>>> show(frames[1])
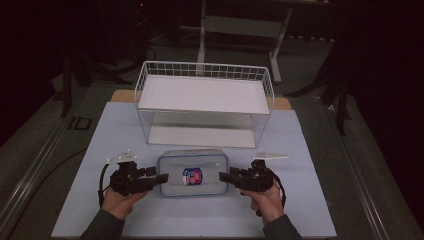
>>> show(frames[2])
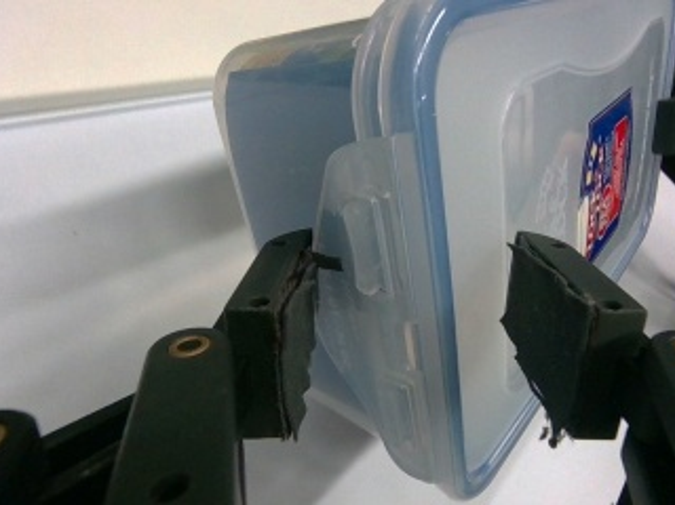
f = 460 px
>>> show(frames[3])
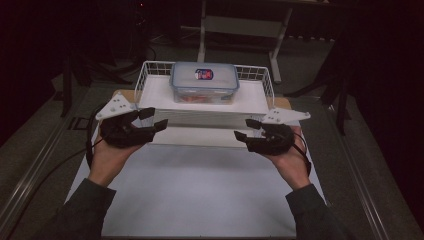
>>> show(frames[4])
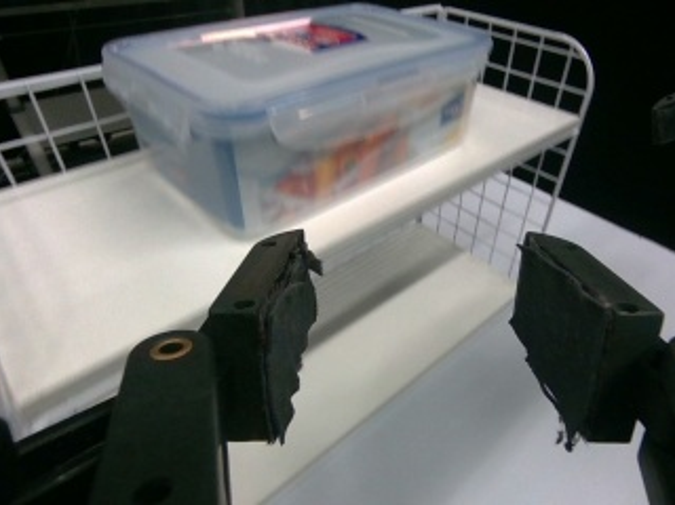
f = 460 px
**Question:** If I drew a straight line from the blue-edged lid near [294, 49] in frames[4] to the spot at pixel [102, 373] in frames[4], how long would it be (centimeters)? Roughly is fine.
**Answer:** 19

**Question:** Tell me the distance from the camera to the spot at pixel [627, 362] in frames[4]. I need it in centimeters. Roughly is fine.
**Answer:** 7

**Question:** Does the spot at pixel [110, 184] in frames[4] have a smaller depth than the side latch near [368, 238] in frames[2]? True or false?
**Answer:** False.

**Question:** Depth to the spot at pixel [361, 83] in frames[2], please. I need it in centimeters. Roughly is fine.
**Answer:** 8

